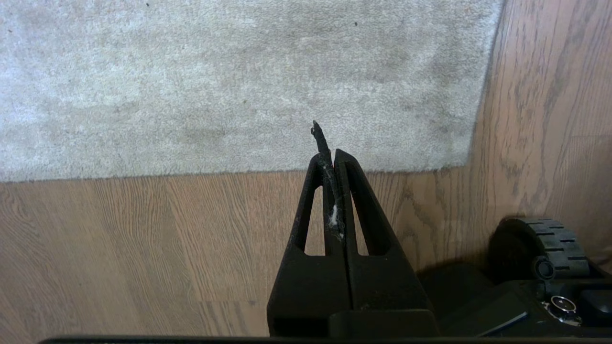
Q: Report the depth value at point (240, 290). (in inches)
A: ~23.5 inches
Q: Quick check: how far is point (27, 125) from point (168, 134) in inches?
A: ~8.4 inches
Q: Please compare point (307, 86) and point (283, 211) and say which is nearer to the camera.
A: point (307, 86)
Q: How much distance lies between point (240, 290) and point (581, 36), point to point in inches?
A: ~25.8 inches
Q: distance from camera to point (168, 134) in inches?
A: ~18.0 inches
